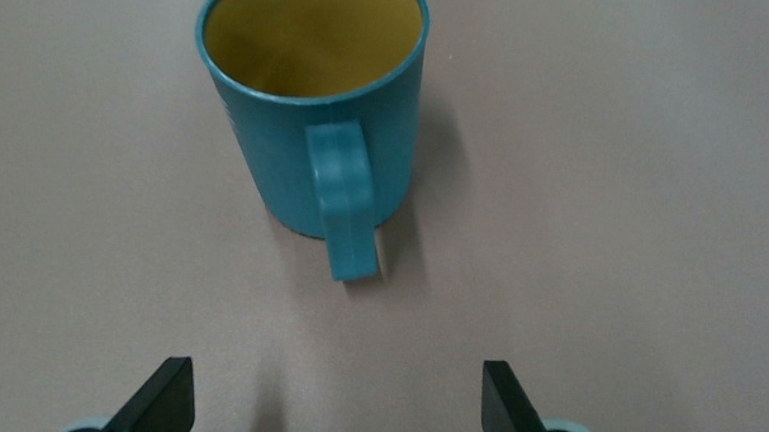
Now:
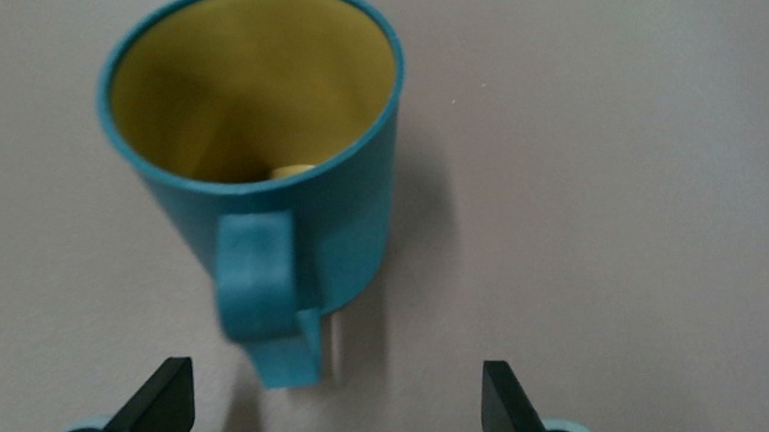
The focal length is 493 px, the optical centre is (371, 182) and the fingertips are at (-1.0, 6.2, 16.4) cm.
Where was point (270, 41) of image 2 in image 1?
[310, 5]
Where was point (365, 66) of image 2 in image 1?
[391, 17]
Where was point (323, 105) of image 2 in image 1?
[351, 59]
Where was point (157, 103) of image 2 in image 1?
[231, 58]
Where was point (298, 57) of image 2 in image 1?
[332, 17]
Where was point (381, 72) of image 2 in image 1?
[407, 22]
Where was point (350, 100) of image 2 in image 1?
[375, 50]
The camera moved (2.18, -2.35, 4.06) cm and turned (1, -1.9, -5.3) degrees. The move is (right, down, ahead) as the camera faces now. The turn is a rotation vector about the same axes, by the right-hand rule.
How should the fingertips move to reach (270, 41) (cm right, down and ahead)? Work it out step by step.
Match in image 1: (310, 5)
Lens distortion: small
Without the rotation = (310, 5) rotated by (-1, 1.9, 5.3) degrees = (343, 11)
Disparity in x = 343 − 270 = 73 px
Pixels from centre = 343 − 371 = -28 px
Depth = (focal length × move right − pixels from centre × move ahead) / disparity = (493 × 2.18 − (-28) × 4.06) / 73 = (1074.74 − (-113.68)) / 73 = 1188.42 / 73 = 16.3 cm
Right of the camera = (x − centre x) × depth / focal length = (270 − 371) × 16.3 / 493 = -3.3 cm
Down from the camera = (y − centre y) × depth / focal length = (41 − 182) × 16.3 / 493 = -4.7 cm
From the fingertips = (right, down, depth) − fingertips = (-3.3, -4.7, 16.3) − (-1.0, 6.2, 16.4) = (-2.3, -10.9, -0.1) cm
Would the fingertips close on that exact spot? no
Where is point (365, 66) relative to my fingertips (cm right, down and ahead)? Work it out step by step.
Match in image 1: (391, 17)
Lens distortion: small
Without the rotation = (391, 17) rotated by (-1, 1.9, 5.3) degrees = (422, 29)
Disparity in x = 422 − 365 = 57 px
Pixels from centre = 422 − 371 = 51 px
Depth = (focal length × move right − pixels from centre × move ahead) / disparity = (493 × 2.18 − 51 × 4.06) / 57 = (1074.74 − 207.06) / 57 = 867.68 / 57 = 15.2 cm
Right of the camera = (x − centre x) × depth / focal length = (365 − 371) × 15.2 / 493 = -0.2 cm
Down from the camera = (y − centre y) × depth / focal length = (66 − 182) × 15.2 / 493 = -3.6 cm
From the fingertips = (right, down, depth) − fingertips = (-0.2, -3.6, 15.2) − (-1.0, 6.2, 16.4) = (0.8, -9.8, -1.2) cm
Would the fingertips close on that exact spot? no
